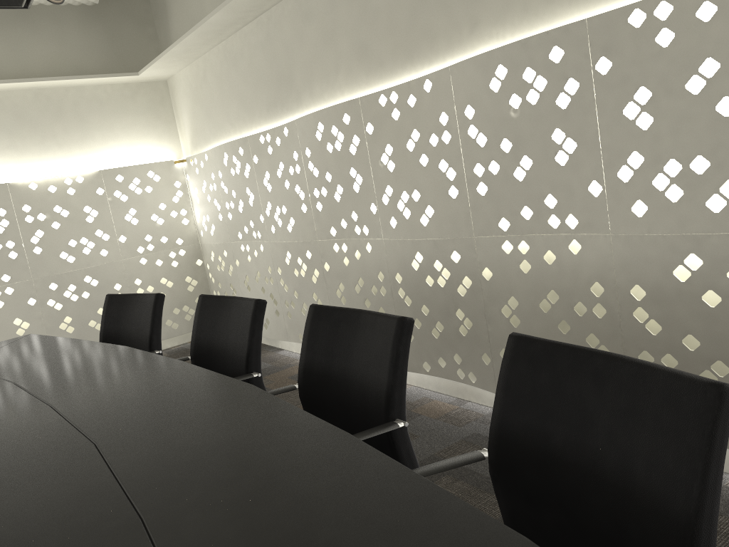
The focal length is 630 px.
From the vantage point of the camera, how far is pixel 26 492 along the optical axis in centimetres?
106

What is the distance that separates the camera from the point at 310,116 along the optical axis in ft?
10.4

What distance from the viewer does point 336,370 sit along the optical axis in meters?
1.59

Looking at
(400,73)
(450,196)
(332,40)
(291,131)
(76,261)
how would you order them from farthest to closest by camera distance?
(76,261) > (291,131) > (332,40) > (400,73) > (450,196)

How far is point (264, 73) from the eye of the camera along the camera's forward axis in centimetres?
362

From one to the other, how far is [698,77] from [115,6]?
4234 mm

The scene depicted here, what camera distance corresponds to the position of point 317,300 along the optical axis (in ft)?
11.8

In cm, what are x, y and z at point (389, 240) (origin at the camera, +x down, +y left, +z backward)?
(-15, -11, -290)

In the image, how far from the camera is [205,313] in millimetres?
2193

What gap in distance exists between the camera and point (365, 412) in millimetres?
1478

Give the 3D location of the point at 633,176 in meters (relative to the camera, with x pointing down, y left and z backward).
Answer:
(-0.28, -0.79, -1.86)

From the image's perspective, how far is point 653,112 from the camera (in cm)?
177

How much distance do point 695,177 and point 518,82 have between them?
2.19ft

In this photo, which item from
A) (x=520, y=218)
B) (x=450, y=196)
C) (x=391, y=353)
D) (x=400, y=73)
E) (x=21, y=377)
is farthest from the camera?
(x=400, y=73)

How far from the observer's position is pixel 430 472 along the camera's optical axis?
3.57 feet

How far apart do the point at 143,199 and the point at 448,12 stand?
118 inches

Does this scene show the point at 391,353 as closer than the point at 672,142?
Yes

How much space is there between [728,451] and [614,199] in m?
0.83

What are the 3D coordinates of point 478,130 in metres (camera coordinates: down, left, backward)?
(-0.52, -0.42, -2.31)

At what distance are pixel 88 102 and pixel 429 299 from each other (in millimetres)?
3178

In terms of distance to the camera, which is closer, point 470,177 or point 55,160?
point 470,177

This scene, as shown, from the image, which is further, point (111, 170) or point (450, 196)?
point (111, 170)

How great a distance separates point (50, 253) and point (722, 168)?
4.06m
